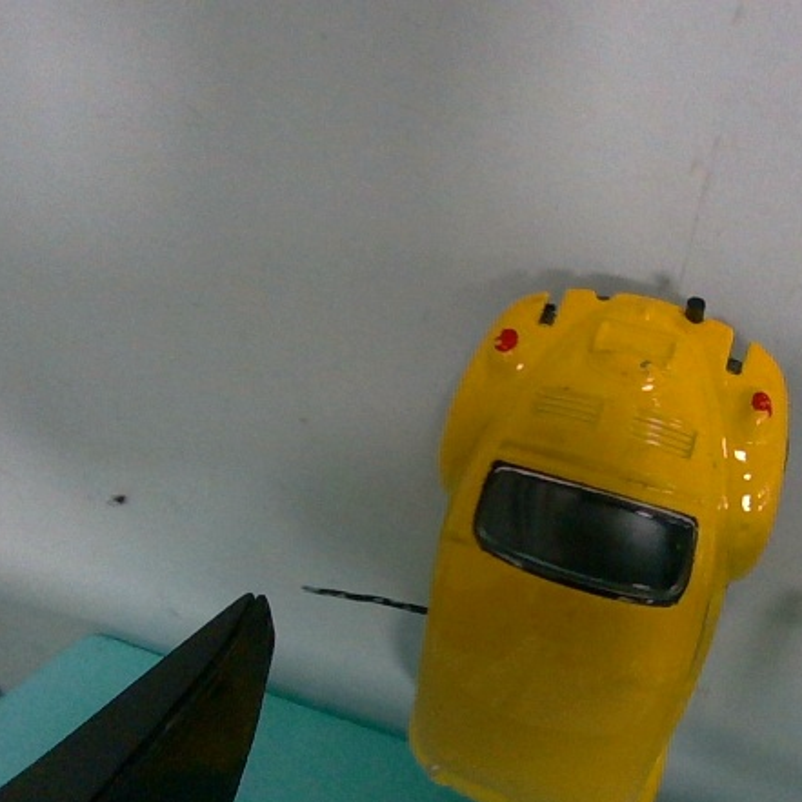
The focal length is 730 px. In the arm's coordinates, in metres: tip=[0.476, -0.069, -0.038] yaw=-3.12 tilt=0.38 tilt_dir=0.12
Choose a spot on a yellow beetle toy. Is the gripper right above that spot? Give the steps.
Yellow beetle toy: pixel (595, 602)
Spot straight below the gripper: (550, 599)
Offset right in the image: about 0.008 m
Offset up in the image: about 0.011 m
Image right, in the arm's axes = (cos(yaw), sin(yaw)) = (cos(-3.12), sin(-3.12)) = (-1.000, -0.022)
Image up, in the arm's axes = (-sin(yaw), cos(yaw)) = (0.022, -1.000)
Move = offset right * image right + offset up * image up = 0.008 * (-1.000, -0.022) + 0.011 * (0.022, -1.000) = (-0.008, -0.011) m
Goal = tip + move = (0.476, -0.069) + (-0.008, -0.011) = (0.468, -0.080) m
Distance to move = sqrt((-0.008)^2 + (-0.011)^2) = 0.014 m
Lined up (within 0.02 m)? 0.014 < 0.02, so yes
